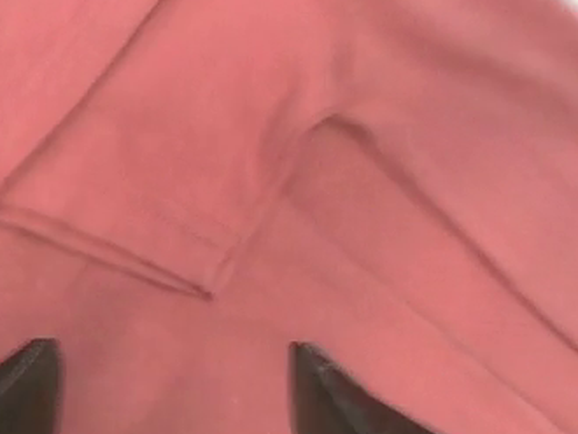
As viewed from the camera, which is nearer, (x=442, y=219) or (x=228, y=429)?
(x=228, y=429)

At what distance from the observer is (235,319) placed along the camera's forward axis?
0.234 metres

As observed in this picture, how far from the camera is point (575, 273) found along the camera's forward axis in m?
0.284

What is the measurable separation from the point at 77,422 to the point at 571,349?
19.2cm

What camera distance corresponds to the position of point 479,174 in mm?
274

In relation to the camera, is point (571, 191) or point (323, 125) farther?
point (571, 191)

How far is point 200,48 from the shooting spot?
9.47 inches

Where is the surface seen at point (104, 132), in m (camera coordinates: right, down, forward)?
(-0.062, -0.029, 0.225)

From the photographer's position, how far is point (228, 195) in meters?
0.237

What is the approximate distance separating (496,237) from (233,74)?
0.391ft

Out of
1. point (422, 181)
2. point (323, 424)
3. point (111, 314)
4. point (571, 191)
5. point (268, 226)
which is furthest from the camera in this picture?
point (571, 191)

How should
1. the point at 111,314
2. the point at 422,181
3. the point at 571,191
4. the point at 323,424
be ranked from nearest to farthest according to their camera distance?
the point at 323,424 < the point at 111,314 < the point at 422,181 < the point at 571,191

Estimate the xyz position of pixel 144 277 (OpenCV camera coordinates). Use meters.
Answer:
(-0.048, 0.020, 0.224)

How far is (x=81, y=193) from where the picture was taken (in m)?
0.220

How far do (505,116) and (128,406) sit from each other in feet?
0.597

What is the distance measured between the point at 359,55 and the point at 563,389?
0.152 m

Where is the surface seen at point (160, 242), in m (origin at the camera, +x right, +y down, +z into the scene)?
(-0.044, 0.009, 0.227)

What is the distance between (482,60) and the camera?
0.915ft

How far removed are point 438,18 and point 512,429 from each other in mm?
160

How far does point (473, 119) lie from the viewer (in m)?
0.276

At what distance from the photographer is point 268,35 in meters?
0.249

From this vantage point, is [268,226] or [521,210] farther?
[521,210]

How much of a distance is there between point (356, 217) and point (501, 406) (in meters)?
0.092
